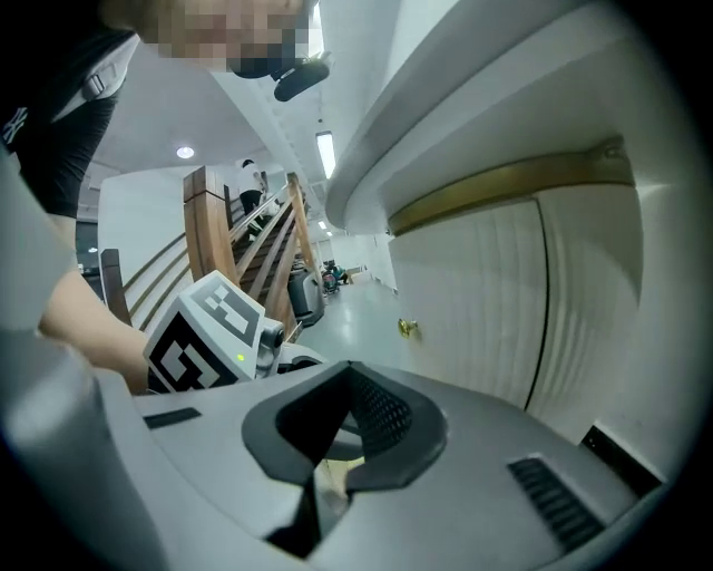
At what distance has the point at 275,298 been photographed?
56.34 inches

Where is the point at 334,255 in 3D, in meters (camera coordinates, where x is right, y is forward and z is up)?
(-0.577, 4.562, 0.692)

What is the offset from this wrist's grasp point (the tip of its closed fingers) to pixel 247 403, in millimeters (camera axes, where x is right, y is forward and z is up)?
(-37, -53, 3)

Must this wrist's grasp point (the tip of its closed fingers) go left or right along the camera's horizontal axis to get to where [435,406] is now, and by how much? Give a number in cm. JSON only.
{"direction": "right", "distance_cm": 4.0}

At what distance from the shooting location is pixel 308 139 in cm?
198.2

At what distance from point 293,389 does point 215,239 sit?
0.86 metres

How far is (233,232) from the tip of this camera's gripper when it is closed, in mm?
1083

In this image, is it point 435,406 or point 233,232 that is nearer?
point 435,406

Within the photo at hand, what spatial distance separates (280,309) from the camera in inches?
58.71

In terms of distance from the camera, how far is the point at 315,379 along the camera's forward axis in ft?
0.27

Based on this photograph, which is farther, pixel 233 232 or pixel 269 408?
pixel 233 232

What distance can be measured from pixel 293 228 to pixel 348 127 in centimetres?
167.6

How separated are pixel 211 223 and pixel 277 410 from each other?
34.81 inches

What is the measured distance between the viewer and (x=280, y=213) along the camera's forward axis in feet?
5.45

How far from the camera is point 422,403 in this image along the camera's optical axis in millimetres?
60

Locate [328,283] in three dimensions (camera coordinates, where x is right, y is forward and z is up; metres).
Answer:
(-0.640, 3.854, -0.061)

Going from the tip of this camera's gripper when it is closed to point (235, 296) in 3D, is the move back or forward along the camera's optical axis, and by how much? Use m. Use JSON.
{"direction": "forward", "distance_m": 0.028}

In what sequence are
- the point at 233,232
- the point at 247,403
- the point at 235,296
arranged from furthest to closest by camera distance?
the point at 233,232, the point at 235,296, the point at 247,403

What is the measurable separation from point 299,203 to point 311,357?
281.4cm

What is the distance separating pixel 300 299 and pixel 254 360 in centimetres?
196.3

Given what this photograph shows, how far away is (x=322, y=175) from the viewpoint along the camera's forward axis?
10.008 feet

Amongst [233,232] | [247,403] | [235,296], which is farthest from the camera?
[233,232]

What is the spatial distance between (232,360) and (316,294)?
7.347ft

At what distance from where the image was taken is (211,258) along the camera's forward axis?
0.60 metres

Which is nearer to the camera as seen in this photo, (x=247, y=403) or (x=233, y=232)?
(x=247, y=403)

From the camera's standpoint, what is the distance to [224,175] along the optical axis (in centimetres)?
239.7

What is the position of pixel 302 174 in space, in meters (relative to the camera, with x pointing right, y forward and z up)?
(-0.951, 2.645, 1.902)
